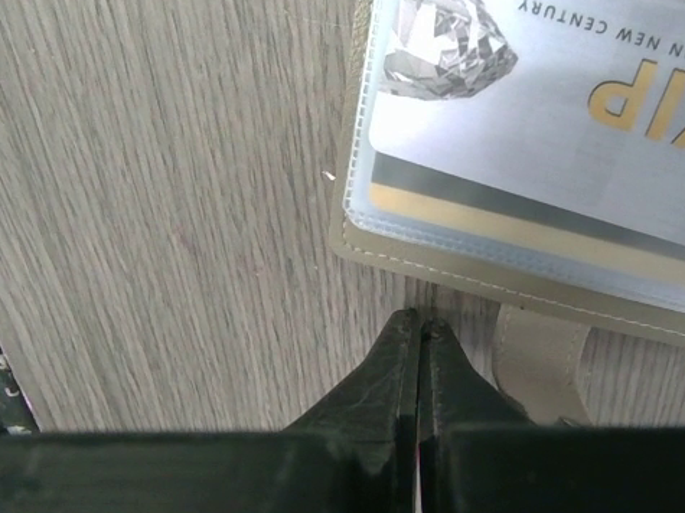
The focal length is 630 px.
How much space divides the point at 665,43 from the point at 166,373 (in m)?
0.153

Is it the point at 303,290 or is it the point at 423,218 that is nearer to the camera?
the point at 423,218

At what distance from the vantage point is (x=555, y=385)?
0.139 m

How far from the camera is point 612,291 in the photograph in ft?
0.380

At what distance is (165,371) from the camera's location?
0.610ft

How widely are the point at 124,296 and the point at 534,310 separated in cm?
10.8

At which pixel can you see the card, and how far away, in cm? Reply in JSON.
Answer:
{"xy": [635, 103], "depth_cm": 9.8}

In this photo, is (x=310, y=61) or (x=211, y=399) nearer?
(x=310, y=61)

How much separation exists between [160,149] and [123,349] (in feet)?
0.220

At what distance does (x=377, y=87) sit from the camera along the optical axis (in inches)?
4.32

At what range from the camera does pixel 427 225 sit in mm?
121

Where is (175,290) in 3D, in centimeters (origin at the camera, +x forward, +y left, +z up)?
(16.8, 4.2, -0.9)

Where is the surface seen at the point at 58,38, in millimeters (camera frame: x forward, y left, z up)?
(139, 59, 46)

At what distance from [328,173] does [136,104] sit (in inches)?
1.74

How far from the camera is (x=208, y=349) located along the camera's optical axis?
0.176 meters

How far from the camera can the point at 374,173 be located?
0.118 meters

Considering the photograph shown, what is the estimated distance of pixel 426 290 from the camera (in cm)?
14.6

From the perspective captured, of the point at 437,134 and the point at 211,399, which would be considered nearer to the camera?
the point at 437,134
